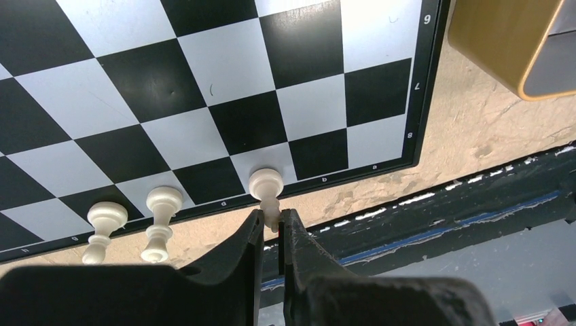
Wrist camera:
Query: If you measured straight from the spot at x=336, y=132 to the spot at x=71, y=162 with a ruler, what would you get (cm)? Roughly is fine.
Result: Approx. 13 cm
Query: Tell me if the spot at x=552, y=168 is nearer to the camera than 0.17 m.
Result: No
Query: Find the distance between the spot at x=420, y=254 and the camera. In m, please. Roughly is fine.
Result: Approx. 0.30 m
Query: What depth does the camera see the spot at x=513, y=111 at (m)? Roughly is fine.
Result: Approx. 0.19 m
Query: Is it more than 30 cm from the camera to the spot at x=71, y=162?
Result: No
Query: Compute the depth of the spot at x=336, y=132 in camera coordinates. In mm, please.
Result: Approx. 154 mm
